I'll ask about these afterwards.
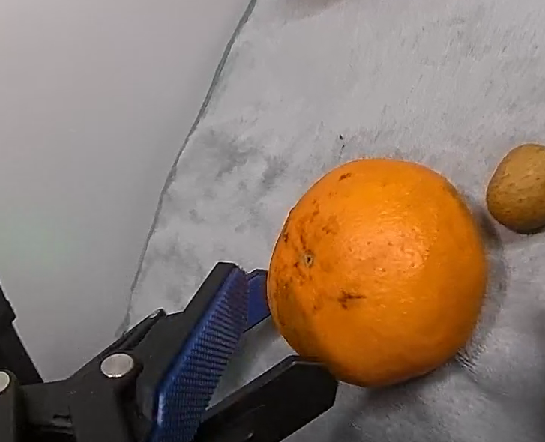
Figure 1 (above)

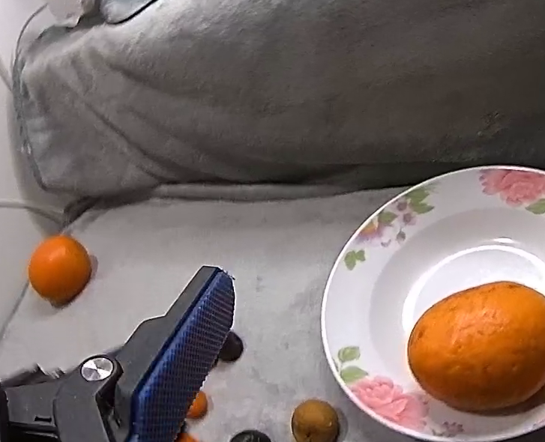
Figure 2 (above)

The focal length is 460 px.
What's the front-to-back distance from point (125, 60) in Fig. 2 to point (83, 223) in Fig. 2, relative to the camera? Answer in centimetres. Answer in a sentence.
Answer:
My estimate is 19.6 centimetres.
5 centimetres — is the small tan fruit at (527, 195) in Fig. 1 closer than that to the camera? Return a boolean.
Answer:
false
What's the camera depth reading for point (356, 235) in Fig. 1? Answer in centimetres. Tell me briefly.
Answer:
12.0 centimetres, roughly.
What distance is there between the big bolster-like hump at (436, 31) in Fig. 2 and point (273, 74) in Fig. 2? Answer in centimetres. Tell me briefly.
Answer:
approx 11.5 centimetres
